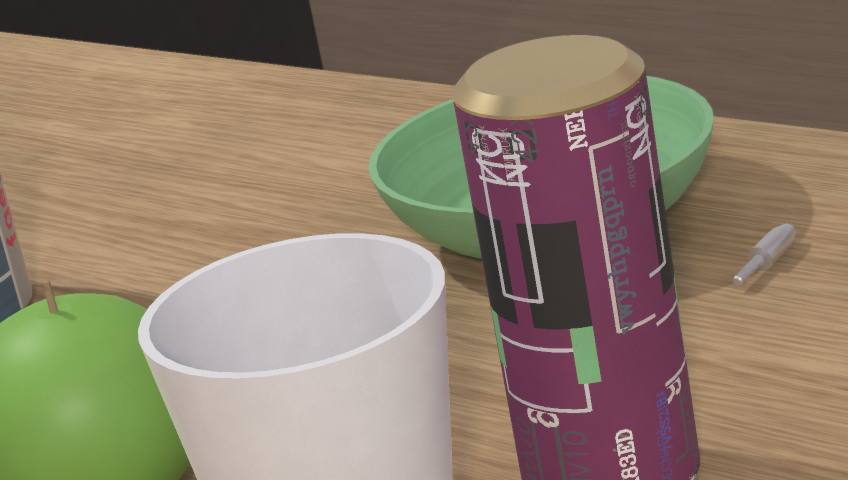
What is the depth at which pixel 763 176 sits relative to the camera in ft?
2.692

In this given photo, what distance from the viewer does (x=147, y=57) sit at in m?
1.089

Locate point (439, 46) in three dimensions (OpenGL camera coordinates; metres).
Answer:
(0.025, 0.306, -3.381)

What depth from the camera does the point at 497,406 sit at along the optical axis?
0.692m

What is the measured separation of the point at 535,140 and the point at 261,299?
0.321ft

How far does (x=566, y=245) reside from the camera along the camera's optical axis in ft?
1.887

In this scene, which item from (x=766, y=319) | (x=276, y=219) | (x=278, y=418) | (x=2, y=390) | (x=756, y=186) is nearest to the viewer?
(x=278, y=418)

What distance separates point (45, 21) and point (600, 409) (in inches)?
88.46

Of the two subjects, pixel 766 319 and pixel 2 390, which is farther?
pixel 766 319

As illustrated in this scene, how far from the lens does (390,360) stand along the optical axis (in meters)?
0.543

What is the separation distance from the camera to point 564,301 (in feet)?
1.911

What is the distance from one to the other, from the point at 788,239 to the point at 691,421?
153 millimetres

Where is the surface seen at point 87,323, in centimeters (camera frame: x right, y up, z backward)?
(-10.1, -2.5, -64.1)

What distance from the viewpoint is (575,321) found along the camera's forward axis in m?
0.585

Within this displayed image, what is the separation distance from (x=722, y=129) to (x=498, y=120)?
0.322 m

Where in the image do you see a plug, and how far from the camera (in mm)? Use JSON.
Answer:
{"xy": [766, 252], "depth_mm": 743}

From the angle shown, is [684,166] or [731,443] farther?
[684,166]

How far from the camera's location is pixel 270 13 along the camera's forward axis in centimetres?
247.4
